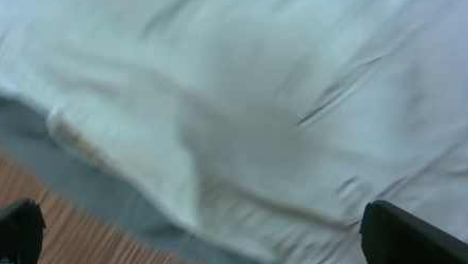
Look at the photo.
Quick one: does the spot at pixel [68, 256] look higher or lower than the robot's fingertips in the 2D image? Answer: lower
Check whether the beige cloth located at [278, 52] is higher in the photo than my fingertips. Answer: yes
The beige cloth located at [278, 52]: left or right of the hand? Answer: right
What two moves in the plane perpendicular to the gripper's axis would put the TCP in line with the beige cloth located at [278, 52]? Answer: right 3.7 cm, up 2.0 cm
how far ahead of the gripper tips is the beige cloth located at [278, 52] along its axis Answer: 8.6 cm
